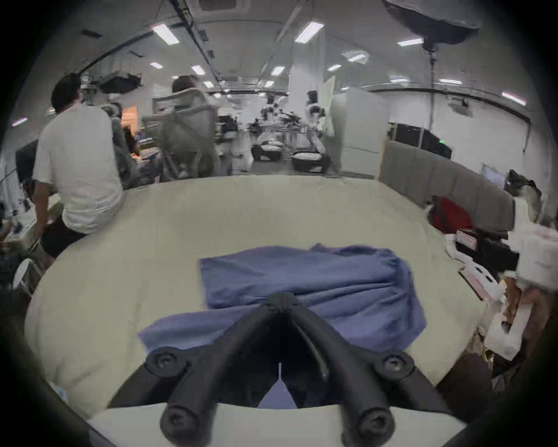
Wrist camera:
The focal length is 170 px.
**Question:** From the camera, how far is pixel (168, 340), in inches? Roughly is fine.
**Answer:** ~7 in

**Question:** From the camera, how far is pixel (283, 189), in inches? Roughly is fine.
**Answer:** ~31 in

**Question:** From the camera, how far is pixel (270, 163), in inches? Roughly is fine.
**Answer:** ~130 in

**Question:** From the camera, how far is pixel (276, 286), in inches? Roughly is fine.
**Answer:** ~12 in

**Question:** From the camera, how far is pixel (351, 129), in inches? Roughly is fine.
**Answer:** ~102 in

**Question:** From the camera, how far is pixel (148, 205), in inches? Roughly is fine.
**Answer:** ~24 in

